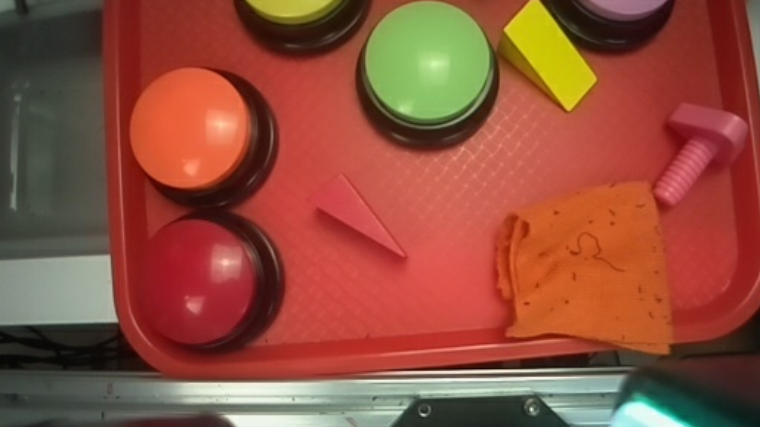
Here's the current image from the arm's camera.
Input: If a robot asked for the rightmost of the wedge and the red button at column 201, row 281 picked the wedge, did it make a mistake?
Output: no
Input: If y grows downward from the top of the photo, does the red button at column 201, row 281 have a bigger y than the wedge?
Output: yes
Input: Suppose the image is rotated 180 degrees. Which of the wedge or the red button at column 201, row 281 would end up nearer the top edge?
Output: the red button
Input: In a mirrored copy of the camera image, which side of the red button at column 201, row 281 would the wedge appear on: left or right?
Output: left
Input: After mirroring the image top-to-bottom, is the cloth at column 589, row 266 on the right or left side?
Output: right
